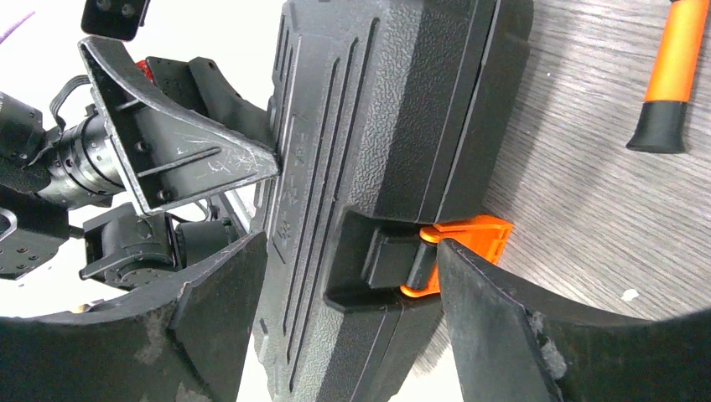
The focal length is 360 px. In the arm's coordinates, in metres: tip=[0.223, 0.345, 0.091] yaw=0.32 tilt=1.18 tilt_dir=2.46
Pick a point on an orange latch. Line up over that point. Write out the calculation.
Orange latch: pixel (482, 232)
Spot straight below the gripper: (350, 243)
Error right in the image ≈ 0.027 m
Error up in the image ≈ 0.004 m
Image right, in the arm's axes = (cos(yaw), sin(yaw)) = (cos(0.32), sin(0.32)) = (0.949, 0.315)
Image up, in the arm's axes = (-sin(yaw), cos(yaw)) = (-0.315, 0.949)
Move = error right × image right + error up × image up = 0.027 × (0.949, 0.315) + 0.004 × (-0.315, 0.949) = (0.024, 0.012) m
New position = tip + move = (0.223, 0.345) + (0.024, 0.012) = (0.247, 0.357) m
Length of the move = √(0.024² + 0.012²) = 0.027 m
Lined up to begin with (within 0.02 m)? 0.027 ≥ 0.02, so no
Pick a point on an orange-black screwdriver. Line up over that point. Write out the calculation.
Orange-black screwdriver: pixel (660, 126)
Spot straight below the gripper: (350, 243)
Error right in the image ≈ 0.088 m
Error up in the image ≈ 0.043 m
Image right, in the arm's axes = (cos(yaw), sin(yaw)) = (cos(0.32), sin(0.32)) = (0.949, 0.315)
Image up, in the arm's axes = (-sin(yaw), cos(yaw)) = (-0.315, 0.949)
Move = error right × image right + error up × image up = 0.088 × (0.949, 0.315) + 0.043 × (-0.315, 0.949) = (0.070, 0.069) m
New position = tip + move = (0.223, 0.345) + (0.070, 0.069) = (0.293, 0.414) m
Length of the move = √(0.070² + 0.069²) = 0.098 m
Lined up to begin with (within 0.02 m)? 0.098 ≥ 0.02, so no
